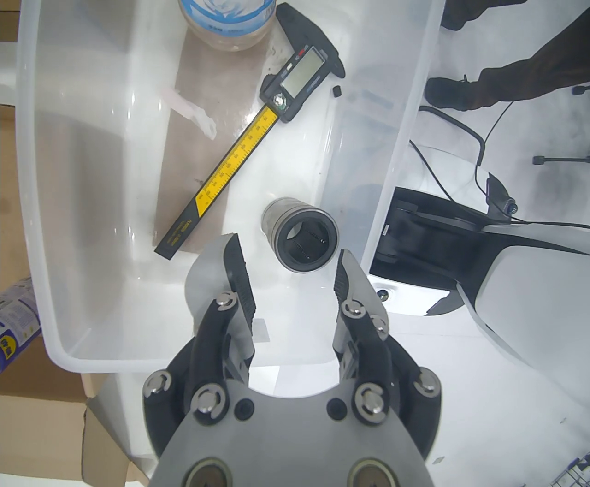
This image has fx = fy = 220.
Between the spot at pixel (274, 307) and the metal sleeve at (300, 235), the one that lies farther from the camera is the spot at pixel (274, 307).
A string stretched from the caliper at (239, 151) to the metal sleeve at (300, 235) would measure 90 millimeters.
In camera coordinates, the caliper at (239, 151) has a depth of 187 millimeters.
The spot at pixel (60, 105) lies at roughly 153 millimeters from the camera.
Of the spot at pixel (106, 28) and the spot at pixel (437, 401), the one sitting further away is the spot at pixel (106, 28).
